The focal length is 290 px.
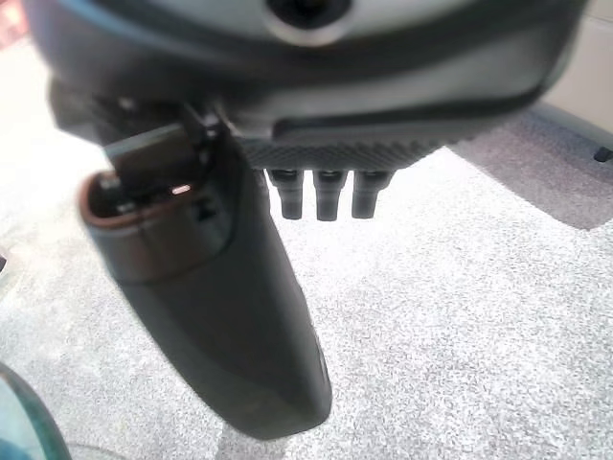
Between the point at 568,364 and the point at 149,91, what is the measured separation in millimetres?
554

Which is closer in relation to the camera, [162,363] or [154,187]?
[154,187]

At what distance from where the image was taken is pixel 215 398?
83 millimetres

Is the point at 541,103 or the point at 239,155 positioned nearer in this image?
the point at 239,155

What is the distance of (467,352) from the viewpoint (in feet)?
1.43

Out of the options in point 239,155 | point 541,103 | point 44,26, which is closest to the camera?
point 44,26

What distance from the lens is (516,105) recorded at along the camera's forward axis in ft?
0.19

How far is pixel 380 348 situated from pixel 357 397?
81 millimetres

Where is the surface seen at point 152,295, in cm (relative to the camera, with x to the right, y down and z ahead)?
(-3.5, 1.3, 6.6)

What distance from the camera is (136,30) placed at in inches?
1.73

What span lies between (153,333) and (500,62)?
0.09 metres

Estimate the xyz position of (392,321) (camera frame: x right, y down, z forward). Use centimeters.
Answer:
(14.2, 13.6, 48.3)

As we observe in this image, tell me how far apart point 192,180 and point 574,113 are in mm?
673

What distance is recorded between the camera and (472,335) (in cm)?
44.4

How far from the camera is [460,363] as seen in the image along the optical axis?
0.43m

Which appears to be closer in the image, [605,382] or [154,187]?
[154,187]

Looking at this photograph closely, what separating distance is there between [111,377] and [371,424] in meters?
0.48

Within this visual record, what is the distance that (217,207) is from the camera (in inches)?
2.53

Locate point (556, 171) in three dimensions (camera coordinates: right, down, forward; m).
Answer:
(0.469, -0.129, 0.545)

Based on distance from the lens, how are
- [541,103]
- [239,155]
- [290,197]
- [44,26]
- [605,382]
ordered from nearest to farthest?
[44,26] < [239,155] < [290,197] < [605,382] < [541,103]

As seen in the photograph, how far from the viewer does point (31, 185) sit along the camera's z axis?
92.7 cm

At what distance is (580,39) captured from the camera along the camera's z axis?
0.42 metres

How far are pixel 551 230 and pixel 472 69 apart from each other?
0.58m
